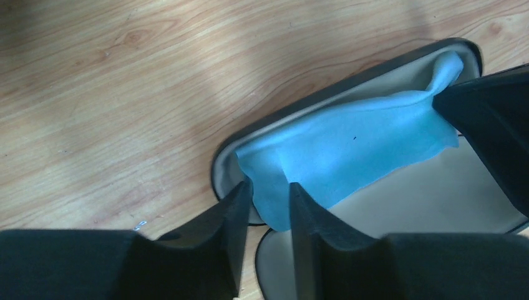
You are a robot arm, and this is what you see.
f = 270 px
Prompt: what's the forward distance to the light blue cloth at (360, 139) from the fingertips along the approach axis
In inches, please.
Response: 1.1

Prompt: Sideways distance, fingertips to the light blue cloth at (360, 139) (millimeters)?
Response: 55 to the right

